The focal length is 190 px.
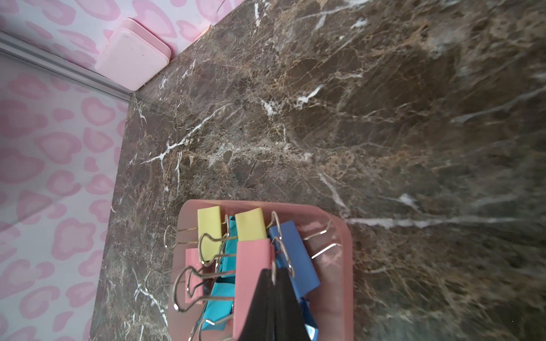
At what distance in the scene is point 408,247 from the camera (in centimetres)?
12.4

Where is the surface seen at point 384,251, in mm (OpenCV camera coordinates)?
(79, 52, 132)

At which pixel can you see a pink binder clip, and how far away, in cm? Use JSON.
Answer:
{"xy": [254, 263], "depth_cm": 12.0}

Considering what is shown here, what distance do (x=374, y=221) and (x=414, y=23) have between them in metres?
0.140

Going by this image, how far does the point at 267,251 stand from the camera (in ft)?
0.395

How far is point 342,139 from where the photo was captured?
0.529 ft

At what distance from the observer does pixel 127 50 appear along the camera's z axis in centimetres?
38.1

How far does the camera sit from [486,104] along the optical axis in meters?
0.113

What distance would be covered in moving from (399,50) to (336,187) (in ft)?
0.355

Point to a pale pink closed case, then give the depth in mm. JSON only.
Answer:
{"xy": [134, 56], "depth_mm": 397}

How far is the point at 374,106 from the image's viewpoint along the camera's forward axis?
150 mm

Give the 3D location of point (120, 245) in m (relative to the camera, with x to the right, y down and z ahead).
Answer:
(-0.329, 0.152, 0.418)

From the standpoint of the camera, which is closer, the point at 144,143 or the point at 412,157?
the point at 412,157

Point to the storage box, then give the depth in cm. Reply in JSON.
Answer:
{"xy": [335, 283], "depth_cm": 14.7}

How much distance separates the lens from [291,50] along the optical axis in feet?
0.692

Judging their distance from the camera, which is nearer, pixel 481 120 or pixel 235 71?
pixel 481 120

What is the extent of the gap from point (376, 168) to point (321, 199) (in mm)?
48

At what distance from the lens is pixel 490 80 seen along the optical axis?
0.113 meters

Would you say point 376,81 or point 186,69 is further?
point 186,69

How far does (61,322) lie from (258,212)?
0.628m
